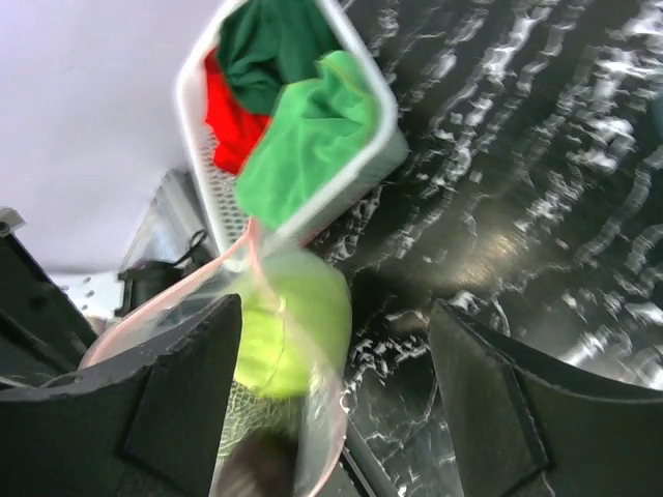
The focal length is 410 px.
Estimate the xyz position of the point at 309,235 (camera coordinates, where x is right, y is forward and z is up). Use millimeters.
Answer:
(-32, 493, 21)

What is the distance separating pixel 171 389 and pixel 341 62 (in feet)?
1.108

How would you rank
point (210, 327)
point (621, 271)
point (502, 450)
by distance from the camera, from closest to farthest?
point (502, 450) → point (210, 327) → point (621, 271)

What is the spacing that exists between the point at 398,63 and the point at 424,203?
0.176 m

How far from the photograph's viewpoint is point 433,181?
0.428m

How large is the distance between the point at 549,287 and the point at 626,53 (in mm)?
202

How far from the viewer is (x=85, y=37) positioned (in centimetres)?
57.6

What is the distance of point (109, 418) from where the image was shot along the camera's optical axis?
65 millimetres

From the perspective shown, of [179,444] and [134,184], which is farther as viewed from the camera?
[134,184]

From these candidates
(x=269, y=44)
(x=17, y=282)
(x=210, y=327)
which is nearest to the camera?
(x=210, y=327)

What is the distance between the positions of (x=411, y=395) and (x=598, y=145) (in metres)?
0.286

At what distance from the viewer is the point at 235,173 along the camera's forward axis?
538 millimetres

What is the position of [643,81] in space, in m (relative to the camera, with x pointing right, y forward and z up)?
(0.245, 0.319, 0.137)

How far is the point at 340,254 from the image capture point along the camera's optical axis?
497 mm

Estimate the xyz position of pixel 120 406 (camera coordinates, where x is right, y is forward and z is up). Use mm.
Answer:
(-36, 68, -26)

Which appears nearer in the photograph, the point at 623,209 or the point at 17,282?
the point at 17,282

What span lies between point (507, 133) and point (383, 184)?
0.141 m

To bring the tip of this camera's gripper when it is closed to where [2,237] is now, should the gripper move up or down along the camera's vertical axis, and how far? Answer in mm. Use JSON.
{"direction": "up", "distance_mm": 27}

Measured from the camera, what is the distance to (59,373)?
18.7 centimetres

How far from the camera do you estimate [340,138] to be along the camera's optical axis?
1.228 ft

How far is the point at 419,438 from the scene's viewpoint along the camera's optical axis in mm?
405

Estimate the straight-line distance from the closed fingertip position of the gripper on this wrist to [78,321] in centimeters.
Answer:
16.7

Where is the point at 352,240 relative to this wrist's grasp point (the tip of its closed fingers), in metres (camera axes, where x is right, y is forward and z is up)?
(0.022, 0.337, 0.034)

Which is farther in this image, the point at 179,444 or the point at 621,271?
the point at 621,271

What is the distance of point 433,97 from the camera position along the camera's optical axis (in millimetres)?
438

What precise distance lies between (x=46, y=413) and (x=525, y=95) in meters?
0.424

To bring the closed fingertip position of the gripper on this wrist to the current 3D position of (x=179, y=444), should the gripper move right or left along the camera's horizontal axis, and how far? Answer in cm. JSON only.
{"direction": "left", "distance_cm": 3.4}
